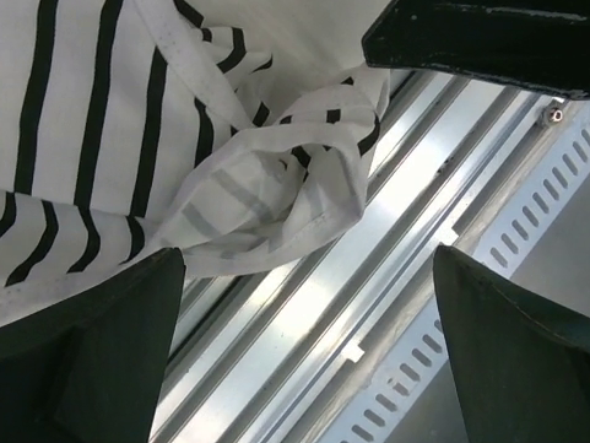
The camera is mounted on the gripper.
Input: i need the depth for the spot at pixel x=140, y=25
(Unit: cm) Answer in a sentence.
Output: The depth of the spot at pixel x=140, y=25 is 15.3 centimetres.
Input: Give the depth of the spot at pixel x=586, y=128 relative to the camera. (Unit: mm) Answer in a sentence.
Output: The camera sees the spot at pixel x=586, y=128 at a depth of 296 millimetres.
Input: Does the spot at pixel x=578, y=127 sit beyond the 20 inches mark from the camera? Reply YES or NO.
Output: NO
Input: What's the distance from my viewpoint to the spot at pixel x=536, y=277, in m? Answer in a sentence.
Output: Along the camera's viewing axis, the spot at pixel x=536, y=277 is 0.308 metres out.
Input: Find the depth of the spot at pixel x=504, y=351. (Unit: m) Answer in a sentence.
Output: The camera sees the spot at pixel x=504, y=351 at a depth of 0.094 metres.
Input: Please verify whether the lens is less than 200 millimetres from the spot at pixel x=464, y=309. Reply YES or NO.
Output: YES
